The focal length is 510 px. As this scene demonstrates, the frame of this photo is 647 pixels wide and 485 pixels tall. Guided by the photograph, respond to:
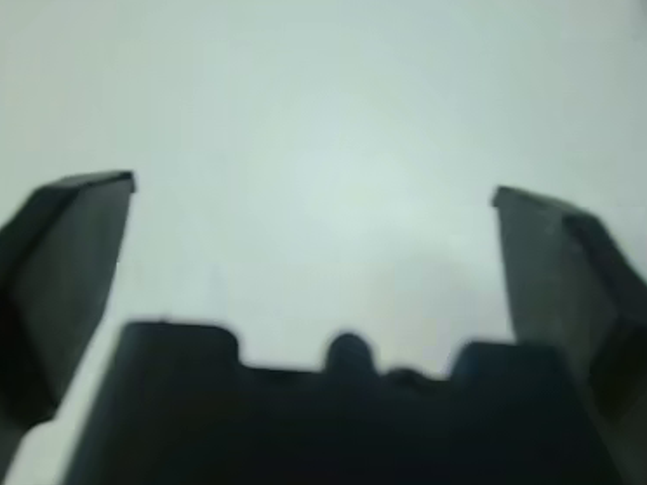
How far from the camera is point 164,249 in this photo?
20.1cm

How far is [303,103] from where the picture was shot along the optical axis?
0.645 ft

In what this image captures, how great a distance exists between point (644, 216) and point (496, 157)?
4.4 cm

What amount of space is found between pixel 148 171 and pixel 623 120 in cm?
17.4

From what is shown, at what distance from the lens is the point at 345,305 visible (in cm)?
16.8

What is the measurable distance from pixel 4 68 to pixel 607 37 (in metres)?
0.282

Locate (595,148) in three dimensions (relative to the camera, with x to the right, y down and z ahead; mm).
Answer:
(81, -28, 154)

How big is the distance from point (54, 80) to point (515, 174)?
222 millimetres

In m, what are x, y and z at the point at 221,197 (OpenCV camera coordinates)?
(-0.040, -0.018, 0.199)

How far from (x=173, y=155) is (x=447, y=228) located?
0.118 m

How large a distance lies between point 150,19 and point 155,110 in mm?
51

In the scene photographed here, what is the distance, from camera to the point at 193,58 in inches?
8.81

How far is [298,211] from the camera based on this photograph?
0.185 metres

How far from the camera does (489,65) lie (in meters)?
0.173

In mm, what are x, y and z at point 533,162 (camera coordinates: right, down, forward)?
(65, -25, 159)

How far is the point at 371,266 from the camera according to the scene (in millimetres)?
169

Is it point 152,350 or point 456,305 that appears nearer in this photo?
point 152,350

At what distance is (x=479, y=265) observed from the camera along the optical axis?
156 millimetres

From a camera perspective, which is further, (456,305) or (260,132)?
(260,132)

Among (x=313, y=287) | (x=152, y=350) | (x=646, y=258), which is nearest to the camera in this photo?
(x=152, y=350)

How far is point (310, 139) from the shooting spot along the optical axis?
0.191m

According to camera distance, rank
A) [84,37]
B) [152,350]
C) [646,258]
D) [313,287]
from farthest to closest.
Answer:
[84,37], [313,287], [646,258], [152,350]
